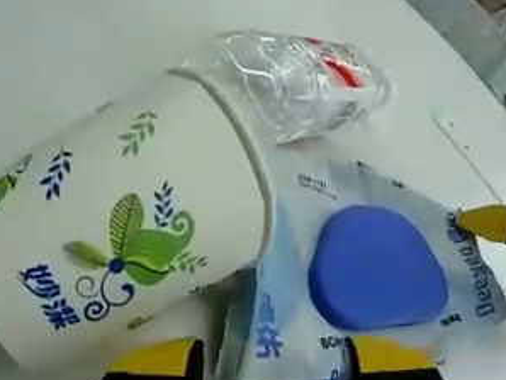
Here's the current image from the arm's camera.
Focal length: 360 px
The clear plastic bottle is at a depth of seventeen centimetres.
